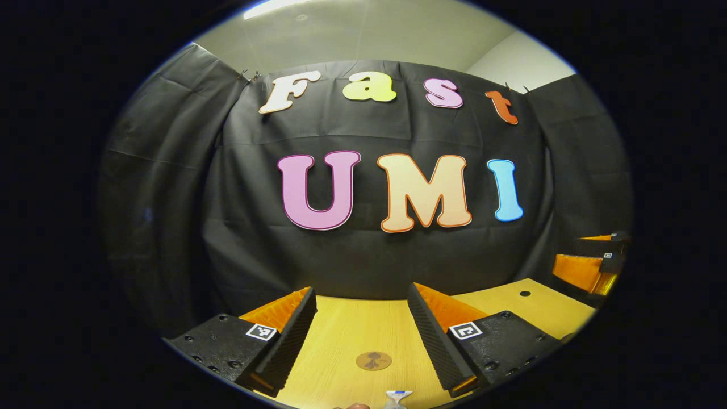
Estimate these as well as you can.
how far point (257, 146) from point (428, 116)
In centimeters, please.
About 77.5 centimeters
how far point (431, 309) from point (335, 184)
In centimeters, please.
About 57.9 centimeters
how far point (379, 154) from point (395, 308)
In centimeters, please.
About 64.9 centimeters
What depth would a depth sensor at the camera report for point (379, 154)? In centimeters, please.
About 64.9 centimeters
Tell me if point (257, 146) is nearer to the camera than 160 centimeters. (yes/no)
Yes
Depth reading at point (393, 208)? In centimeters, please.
About 62.7 centimeters
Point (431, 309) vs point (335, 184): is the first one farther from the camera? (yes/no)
No
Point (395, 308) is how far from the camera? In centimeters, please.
About 55.7 centimeters
